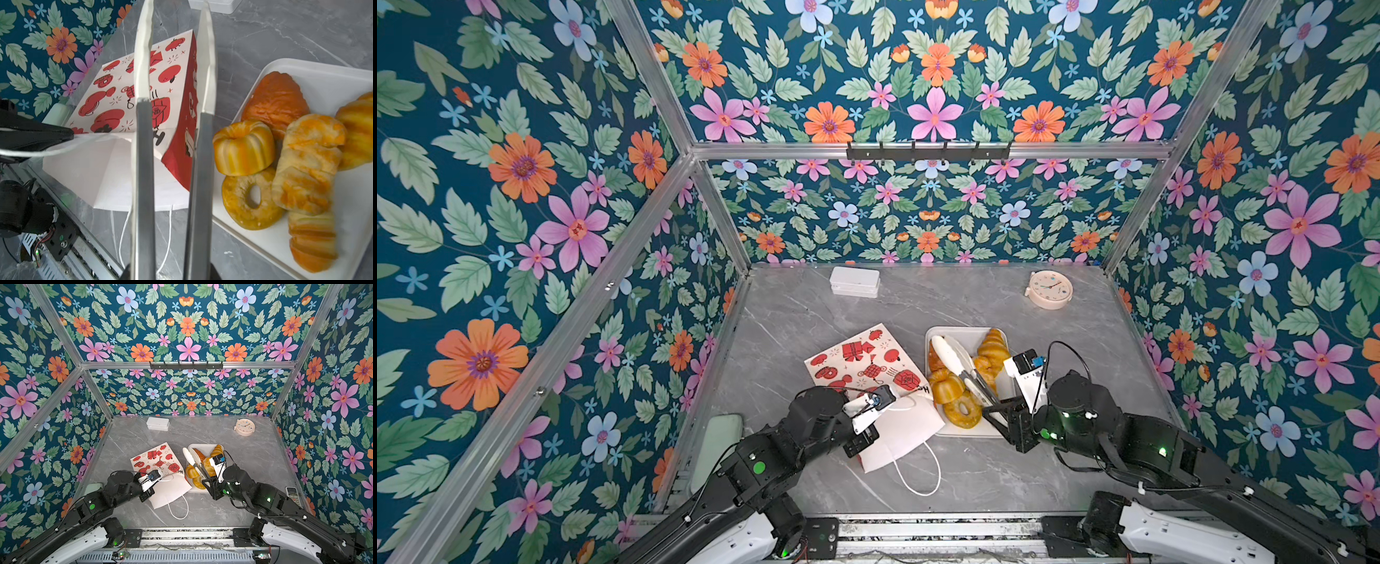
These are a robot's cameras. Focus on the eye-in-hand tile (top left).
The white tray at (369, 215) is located 29.8 cm from the end effector's fingertips.
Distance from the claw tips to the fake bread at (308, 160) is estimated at 21.0 cm.
